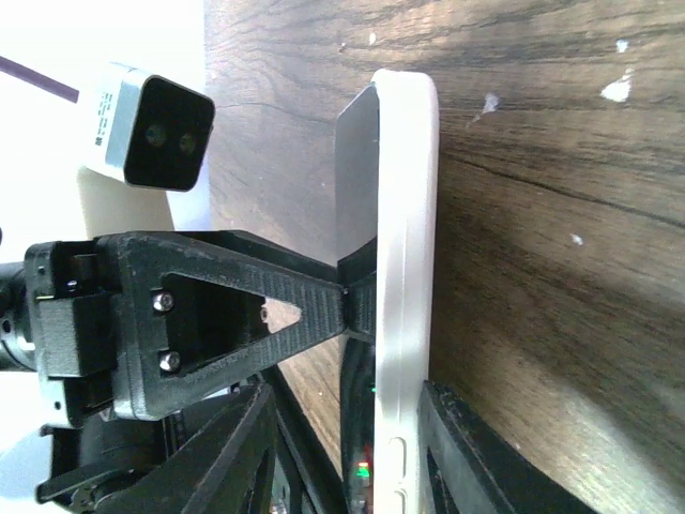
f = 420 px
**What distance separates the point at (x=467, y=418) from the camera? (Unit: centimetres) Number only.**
7.2

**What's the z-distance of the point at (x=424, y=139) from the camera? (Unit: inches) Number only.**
3.4

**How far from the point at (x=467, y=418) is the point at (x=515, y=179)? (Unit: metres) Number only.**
0.061

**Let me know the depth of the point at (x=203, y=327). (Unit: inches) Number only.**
6.5

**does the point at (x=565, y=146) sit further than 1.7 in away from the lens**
Yes

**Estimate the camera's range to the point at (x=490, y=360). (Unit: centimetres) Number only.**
11.7

